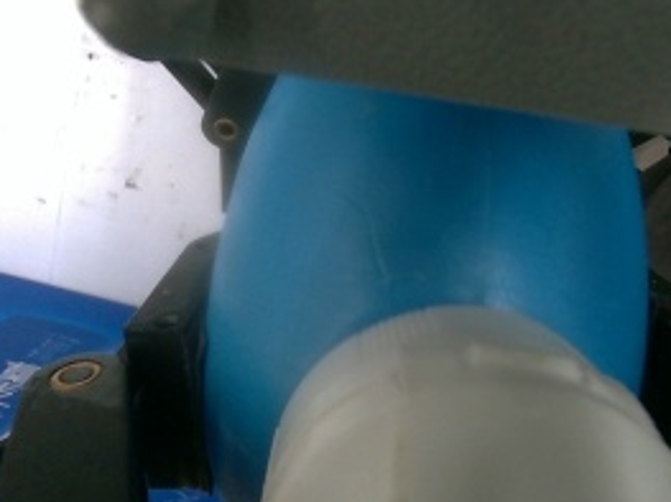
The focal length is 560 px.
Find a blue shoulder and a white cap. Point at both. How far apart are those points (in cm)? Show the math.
Blue shoulder: at (414, 217), depth ≈ 6.6 cm
White cap: at (478, 437), depth ≈ 4.7 cm
Difference across the image ≈ 2.0 cm
Depth difference = 6.6 - 4.7 = 1.9 cm
Distance = sqrt(difference across the image^2 + depth difference^2) = sqrt(2.0^2 + 1.9^2) = 2.8 cm
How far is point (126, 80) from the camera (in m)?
0.32
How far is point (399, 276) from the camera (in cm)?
6.5
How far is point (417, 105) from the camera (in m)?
0.07
